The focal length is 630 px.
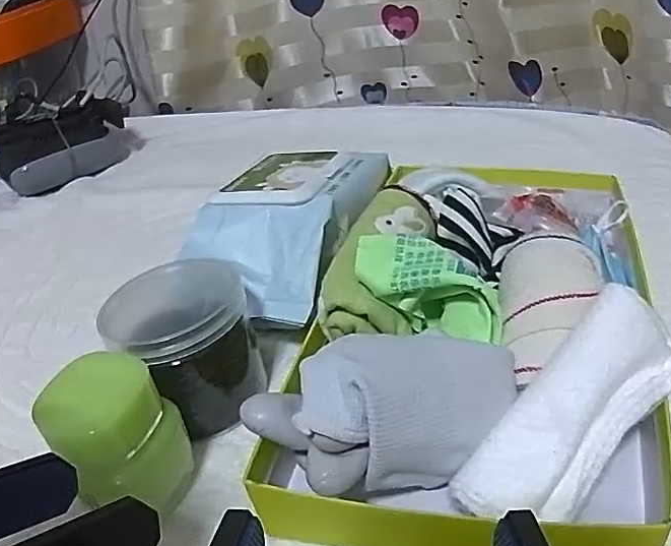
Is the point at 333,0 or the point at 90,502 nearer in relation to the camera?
the point at 90,502

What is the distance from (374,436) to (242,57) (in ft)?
2.376

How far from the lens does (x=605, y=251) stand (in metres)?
0.317

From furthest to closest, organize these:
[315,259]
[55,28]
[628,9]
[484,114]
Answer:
1. [55,28]
2. [628,9]
3. [484,114]
4. [315,259]

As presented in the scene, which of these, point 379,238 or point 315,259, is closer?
point 379,238

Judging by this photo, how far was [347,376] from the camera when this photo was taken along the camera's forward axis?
0.668ft

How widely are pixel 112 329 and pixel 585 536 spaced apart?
21.1cm

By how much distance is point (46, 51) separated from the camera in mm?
917

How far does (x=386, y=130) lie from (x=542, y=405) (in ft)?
1.419

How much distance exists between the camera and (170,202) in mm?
525

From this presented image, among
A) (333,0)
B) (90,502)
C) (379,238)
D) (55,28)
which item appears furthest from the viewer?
(55,28)

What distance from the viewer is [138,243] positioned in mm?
468

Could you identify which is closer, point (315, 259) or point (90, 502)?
point (90, 502)

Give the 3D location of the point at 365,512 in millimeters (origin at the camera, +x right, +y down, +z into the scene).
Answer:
(10, 80, 198)

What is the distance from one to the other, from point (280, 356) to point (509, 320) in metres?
0.126

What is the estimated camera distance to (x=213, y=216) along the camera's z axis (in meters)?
0.330

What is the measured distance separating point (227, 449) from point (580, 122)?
47.8cm

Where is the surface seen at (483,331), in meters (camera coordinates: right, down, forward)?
(0.060, 0.023, 0.248)

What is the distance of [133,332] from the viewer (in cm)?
26.8

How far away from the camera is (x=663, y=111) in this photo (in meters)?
0.731

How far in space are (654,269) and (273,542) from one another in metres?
0.274

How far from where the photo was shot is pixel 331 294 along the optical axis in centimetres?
26.9

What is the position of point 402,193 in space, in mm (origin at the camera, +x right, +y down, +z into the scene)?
(36, -44, 339)
